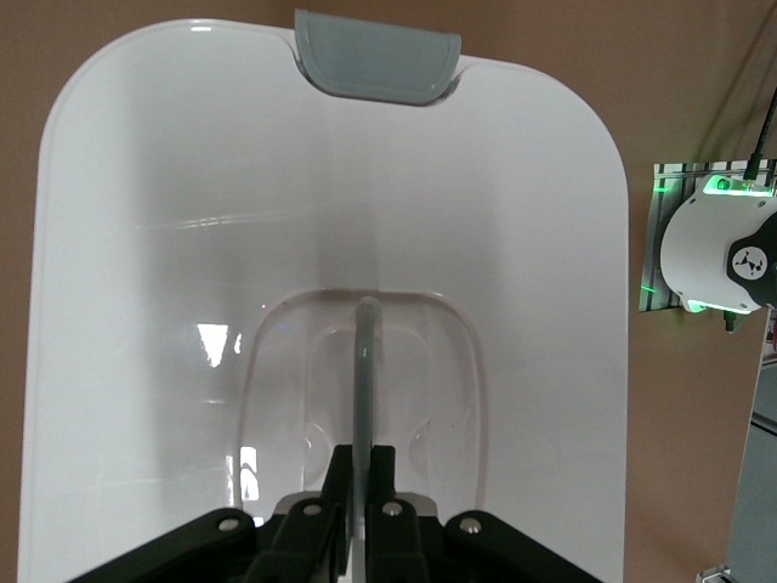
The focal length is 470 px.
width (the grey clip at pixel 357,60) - 0.029 m
